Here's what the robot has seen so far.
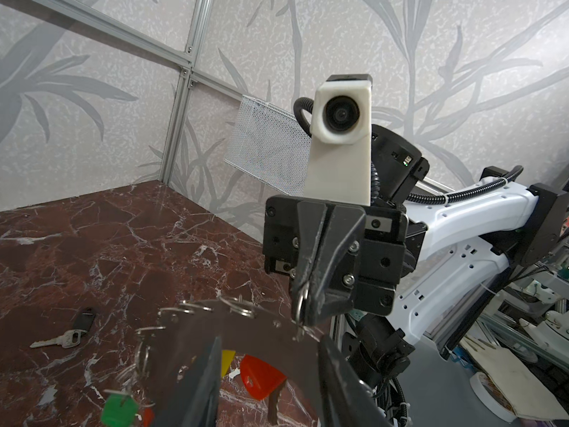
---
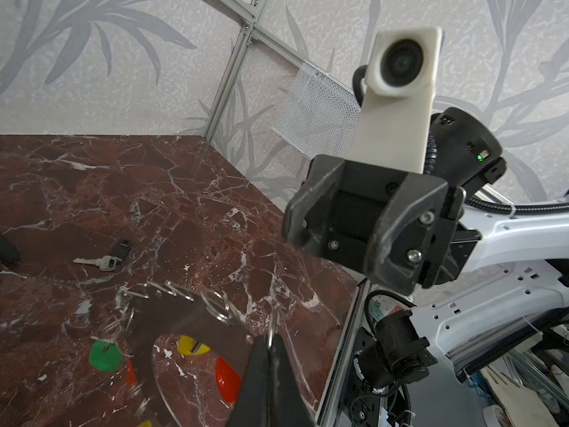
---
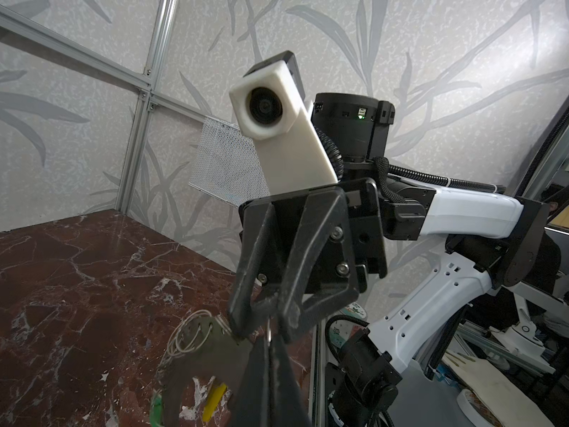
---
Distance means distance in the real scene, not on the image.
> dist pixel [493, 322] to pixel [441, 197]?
Around 124.8 cm
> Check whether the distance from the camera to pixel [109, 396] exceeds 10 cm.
Yes
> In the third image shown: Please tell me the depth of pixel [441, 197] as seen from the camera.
Around 28.1 cm
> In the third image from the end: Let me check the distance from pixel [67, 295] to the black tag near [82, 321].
Around 5.8 cm
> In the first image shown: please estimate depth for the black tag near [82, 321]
Around 35.3 cm
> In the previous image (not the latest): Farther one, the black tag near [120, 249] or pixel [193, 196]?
Pixel [193, 196]
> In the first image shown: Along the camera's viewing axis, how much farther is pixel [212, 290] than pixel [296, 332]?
Around 42.2 cm
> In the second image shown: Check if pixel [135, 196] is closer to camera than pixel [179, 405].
No
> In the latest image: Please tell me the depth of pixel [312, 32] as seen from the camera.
Around 63.3 cm
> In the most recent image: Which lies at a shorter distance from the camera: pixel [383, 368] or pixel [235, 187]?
Pixel [383, 368]
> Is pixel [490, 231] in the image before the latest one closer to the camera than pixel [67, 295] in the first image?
Yes
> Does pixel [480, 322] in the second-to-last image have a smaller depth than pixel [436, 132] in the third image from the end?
Yes
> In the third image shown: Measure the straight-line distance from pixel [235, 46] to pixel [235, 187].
Around 37.0 cm
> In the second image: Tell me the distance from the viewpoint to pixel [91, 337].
Around 28.3 cm
